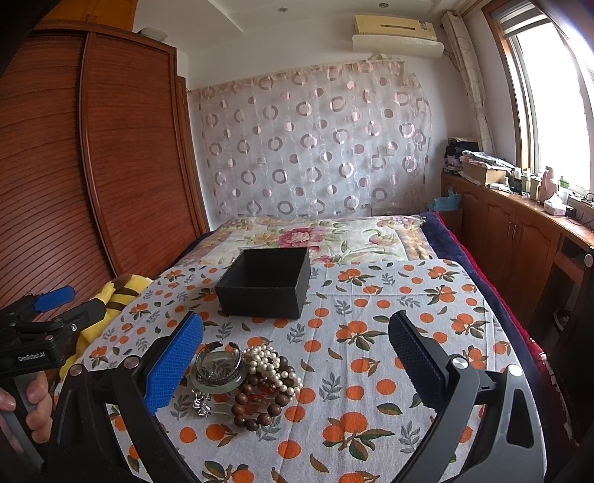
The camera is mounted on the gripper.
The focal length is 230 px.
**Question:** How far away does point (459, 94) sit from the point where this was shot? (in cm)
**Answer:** It's roughly 141.2 centimetres from the lens.

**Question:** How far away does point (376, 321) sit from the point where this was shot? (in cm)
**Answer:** It's roughly 29.4 centimetres from the lens.

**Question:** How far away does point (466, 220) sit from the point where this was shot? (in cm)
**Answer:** It's roughly 148.3 centimetres from the lens.

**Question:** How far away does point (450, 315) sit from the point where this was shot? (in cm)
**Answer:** It's roughly 26.8 centimetres from the lens.

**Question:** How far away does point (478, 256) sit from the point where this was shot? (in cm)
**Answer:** It's roughly 132.0 centimetres from the lens.

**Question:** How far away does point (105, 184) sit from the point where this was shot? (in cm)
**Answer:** It's roughly 70.5 centimetres from the lens.

